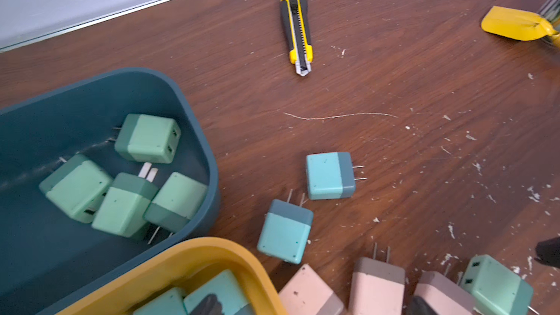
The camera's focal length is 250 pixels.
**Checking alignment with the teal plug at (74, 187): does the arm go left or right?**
Left

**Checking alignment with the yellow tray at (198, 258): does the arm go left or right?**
Left

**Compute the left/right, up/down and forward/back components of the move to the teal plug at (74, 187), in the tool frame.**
Left 205 millimeters, down 34 millimeters, forward 123 millimeters

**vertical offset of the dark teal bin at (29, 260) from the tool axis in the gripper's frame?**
Down 86 millimeters

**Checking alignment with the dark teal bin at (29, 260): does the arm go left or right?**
Left

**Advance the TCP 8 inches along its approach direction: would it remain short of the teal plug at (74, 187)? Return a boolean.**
False

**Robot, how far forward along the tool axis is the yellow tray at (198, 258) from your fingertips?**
Around 77 millimeters

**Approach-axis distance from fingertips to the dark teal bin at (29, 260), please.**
Around 96 millimeters

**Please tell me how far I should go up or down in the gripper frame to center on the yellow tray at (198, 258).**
Down 64 millimeters

